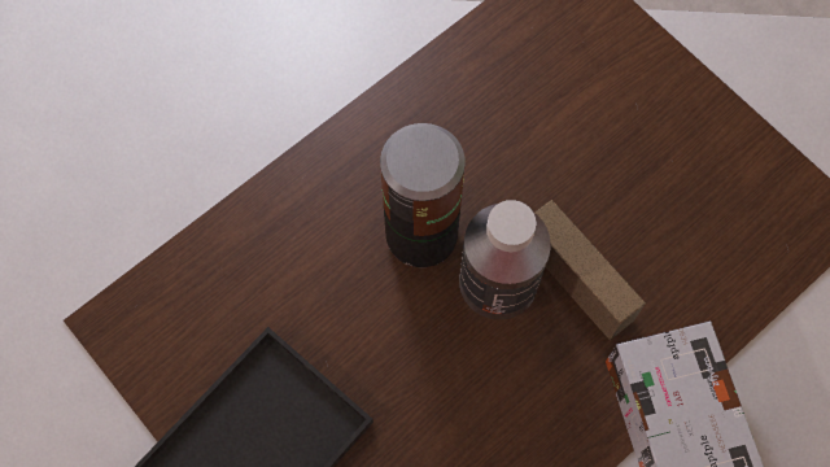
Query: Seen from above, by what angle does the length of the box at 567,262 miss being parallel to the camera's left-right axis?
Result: ~52°
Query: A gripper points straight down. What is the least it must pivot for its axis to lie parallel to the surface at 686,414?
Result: ~90°
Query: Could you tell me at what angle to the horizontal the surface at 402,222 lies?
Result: ~90°
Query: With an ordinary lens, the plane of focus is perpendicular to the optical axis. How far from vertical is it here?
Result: ~69°
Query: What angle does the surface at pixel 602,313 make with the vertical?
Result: ~1°
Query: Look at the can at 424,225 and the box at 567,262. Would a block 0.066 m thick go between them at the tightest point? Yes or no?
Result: no
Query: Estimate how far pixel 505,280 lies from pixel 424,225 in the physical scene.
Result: ~0.064 m
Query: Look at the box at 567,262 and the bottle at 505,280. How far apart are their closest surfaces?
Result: ~0.006 m
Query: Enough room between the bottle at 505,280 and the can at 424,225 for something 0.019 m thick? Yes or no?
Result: no
